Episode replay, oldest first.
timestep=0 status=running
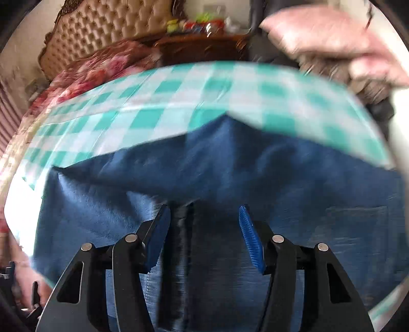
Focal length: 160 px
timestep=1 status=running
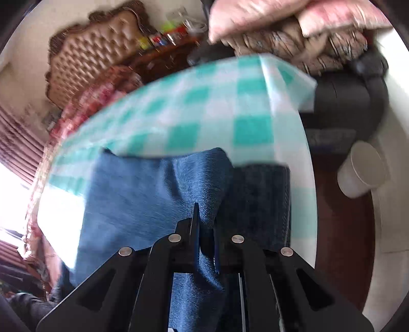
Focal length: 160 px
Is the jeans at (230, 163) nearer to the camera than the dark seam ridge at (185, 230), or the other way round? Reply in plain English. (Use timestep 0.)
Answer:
Going with the dark seam ridge.
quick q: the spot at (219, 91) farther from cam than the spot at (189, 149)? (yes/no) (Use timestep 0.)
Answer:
yes
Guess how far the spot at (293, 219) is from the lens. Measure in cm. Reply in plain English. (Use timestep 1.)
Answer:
Estimated at 14.0 cm.
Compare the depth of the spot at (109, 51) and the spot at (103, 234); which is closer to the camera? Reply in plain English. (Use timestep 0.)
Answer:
the spot at (103, 234)
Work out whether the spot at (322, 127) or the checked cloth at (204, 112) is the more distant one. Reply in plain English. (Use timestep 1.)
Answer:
the spot at (322, 127)
